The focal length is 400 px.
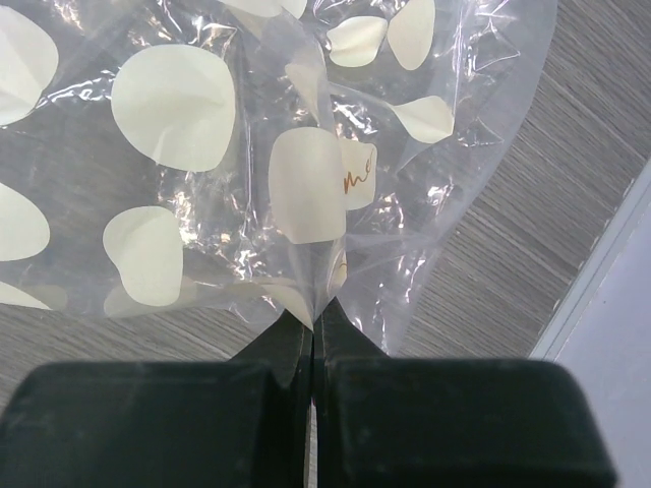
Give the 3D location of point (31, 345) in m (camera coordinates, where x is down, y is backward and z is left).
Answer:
(0.046, -0.188, 0.137)

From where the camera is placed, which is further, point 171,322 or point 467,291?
point 467,291

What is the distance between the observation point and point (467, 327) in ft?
0.767

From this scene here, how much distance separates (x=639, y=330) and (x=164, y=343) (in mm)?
292

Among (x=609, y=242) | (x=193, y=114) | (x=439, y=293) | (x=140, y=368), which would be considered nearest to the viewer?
(x=140, y=368)

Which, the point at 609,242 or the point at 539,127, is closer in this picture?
the point at 539,127

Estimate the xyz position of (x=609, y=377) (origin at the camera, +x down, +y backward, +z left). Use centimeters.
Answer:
(8.4, -25.8, -18.9)

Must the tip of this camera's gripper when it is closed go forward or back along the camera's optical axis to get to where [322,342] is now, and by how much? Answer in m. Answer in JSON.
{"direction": "back", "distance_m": 0.057}

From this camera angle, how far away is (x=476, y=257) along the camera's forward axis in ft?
0.754

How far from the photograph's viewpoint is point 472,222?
227 mm

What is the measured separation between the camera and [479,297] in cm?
23.3

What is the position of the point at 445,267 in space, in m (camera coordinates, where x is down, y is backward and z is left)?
(0.011, -0.226, -0.071)

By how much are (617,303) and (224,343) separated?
10.00 inches

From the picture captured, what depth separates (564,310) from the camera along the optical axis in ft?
0.810

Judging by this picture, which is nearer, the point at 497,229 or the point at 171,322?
the point at 171,322

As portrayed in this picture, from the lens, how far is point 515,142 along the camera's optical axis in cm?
22.6

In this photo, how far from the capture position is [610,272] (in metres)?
0.255

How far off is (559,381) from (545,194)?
9.20 inches

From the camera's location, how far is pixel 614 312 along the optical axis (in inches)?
10.34

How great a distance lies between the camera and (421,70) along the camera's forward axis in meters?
0.151

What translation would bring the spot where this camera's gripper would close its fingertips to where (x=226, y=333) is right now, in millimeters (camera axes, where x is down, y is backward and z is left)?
(26, -56, 46)

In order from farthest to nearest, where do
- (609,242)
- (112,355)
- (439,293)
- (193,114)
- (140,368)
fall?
1. (609,242)
2. (439,293)
3. (112,355)
4. (193,114)
5. (140,368)

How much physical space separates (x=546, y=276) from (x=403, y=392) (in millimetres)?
246

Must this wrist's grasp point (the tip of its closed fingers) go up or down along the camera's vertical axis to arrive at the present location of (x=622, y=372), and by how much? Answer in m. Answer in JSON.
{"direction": "down", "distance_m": 0.062}

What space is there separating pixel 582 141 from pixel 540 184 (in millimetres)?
37

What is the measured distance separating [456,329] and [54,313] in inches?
8.31

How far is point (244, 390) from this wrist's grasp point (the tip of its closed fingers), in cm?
11.4
